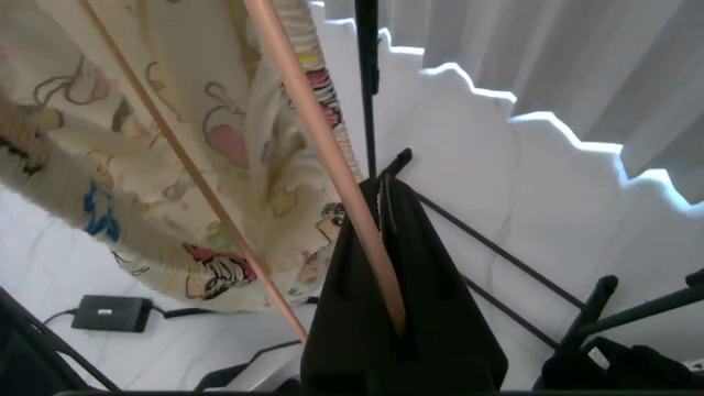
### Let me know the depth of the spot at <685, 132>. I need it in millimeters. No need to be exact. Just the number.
976

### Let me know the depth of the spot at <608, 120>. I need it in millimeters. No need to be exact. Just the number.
1128

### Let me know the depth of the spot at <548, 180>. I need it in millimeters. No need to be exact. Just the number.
1185

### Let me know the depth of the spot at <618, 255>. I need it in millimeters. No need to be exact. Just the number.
1050

